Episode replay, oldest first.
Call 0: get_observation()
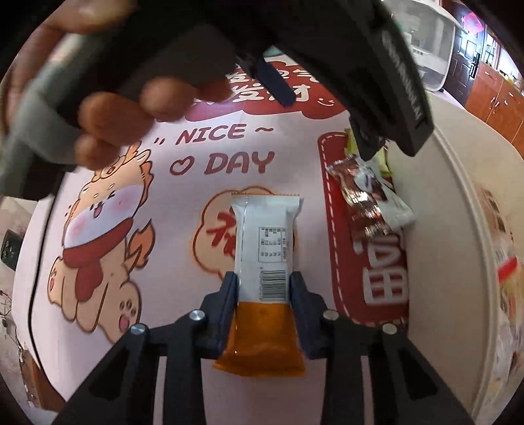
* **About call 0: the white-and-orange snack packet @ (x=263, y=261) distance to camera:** 11cm.
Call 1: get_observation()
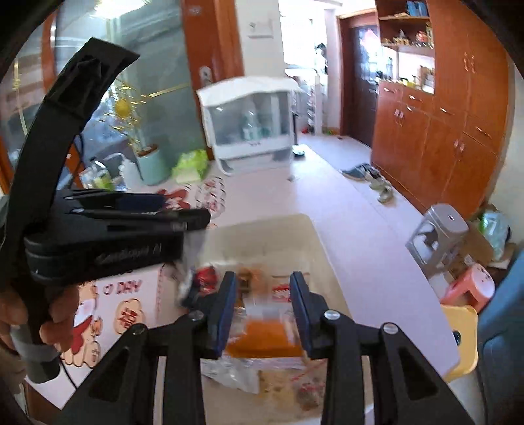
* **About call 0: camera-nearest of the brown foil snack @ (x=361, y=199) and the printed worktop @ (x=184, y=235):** The brown foil snack.
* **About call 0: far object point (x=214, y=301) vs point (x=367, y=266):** Point (x=367, y=266).
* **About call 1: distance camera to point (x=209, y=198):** 55cm.
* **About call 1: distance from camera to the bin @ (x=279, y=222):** 34cm.
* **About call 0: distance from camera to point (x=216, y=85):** 6cm.
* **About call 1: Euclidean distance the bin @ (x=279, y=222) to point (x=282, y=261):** 8cm.
